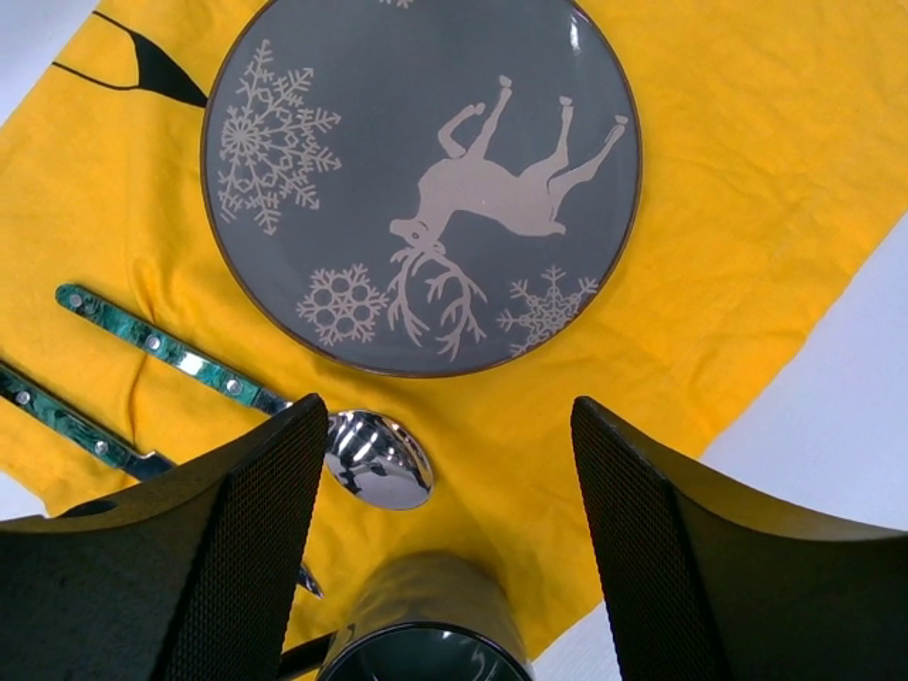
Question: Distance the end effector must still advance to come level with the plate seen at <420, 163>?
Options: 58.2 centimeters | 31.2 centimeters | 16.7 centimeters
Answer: 16.7 centimeters

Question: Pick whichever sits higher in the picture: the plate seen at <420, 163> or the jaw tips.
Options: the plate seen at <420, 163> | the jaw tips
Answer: the plate seen at <420, 163>

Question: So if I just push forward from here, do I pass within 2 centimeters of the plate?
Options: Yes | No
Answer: No

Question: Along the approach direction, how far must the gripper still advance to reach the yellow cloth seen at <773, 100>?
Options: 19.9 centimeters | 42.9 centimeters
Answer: 19.9 centimeters

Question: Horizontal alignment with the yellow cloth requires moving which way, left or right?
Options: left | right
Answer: right

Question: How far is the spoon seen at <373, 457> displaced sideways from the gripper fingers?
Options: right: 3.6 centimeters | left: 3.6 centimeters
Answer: left: 3.6 centimeters

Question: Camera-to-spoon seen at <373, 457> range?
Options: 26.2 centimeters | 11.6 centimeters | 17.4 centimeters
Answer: 26.2 centimeters

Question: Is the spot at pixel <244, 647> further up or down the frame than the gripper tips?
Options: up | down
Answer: down

